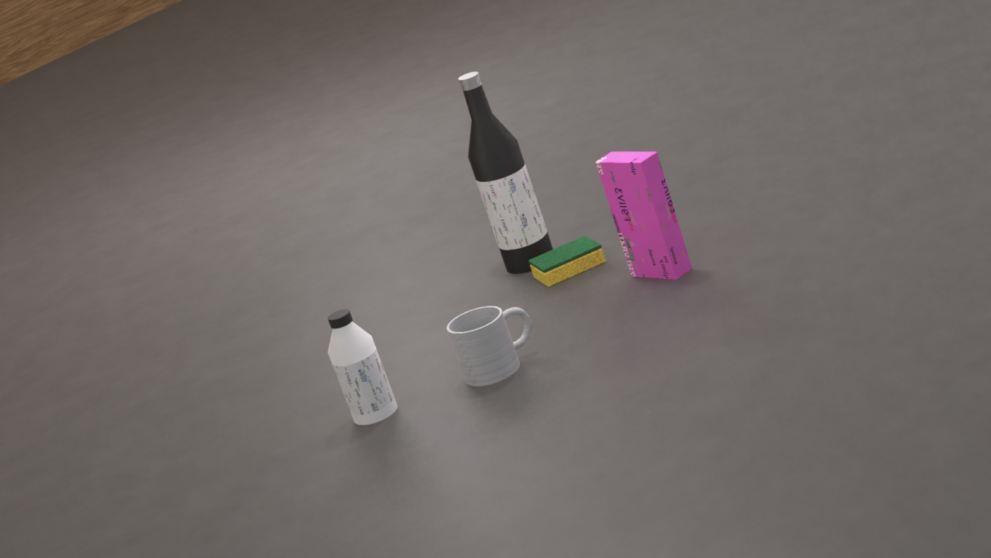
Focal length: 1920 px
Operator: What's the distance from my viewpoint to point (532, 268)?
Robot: 2.78 m.
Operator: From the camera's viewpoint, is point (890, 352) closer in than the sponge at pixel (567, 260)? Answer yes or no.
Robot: Yes.
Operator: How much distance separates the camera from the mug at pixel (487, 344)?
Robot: 2.47 m.
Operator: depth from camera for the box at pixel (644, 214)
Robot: 2.60 m.
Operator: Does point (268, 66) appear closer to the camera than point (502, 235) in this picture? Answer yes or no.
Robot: No.
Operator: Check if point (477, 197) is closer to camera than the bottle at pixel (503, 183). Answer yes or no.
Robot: No.
